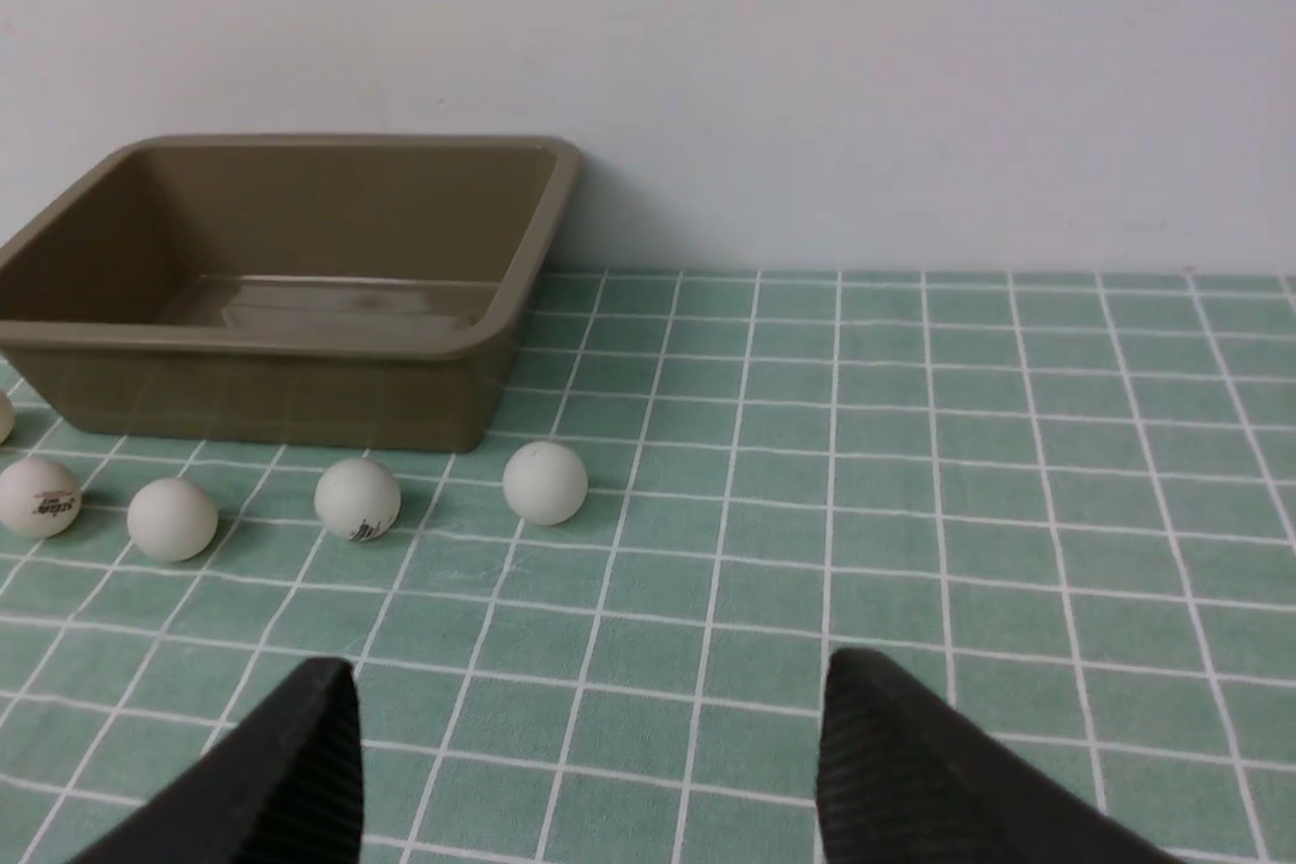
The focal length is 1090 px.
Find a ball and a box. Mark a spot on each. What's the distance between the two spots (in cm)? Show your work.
Ball: pixel (546, 484), depth ≈ 50.0 cm
Box: pixel (240, 349), depth ≈ 51.1 cm
Gap across the image ≈ 15.7 cm
Depth gap = 51.1 − 50.0 = 1.1 cm
Straight-line distance = √(gap across the image² + depth gap²) = √(15.7² + 1.1²) = 15.7 cm
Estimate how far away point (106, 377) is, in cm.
56.6
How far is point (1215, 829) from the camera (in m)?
0.372
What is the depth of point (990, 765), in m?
0.090
